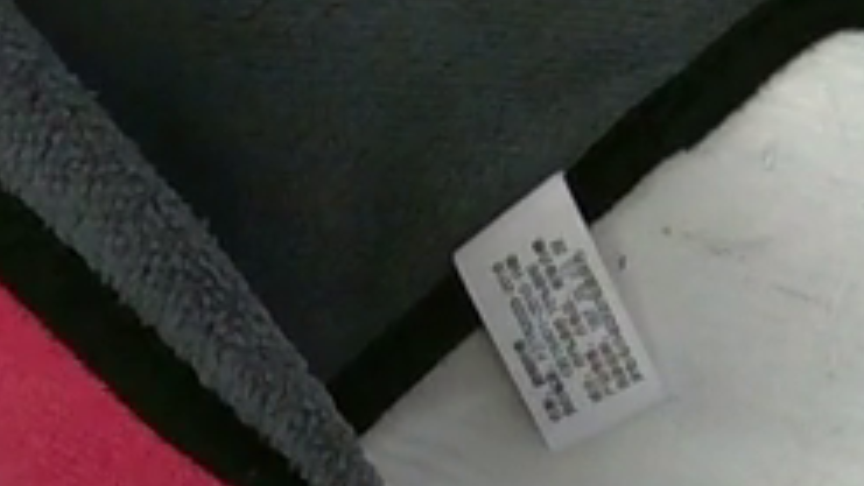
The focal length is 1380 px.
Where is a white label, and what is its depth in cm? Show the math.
Location: (564, 326)
Opposite edges: (503, 211), (610, 424)
Size in the image = √((610 − 503)² + (424 − 211)²) = 238 px
Physical size ≈ 3.8 cm
Distance from the camera = focal length × physical size / size in the image = 1380 × 3.8 / 238 = 22.0 cm
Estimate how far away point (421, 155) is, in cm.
21.3
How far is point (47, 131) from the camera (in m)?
0.15
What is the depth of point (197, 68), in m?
0.22
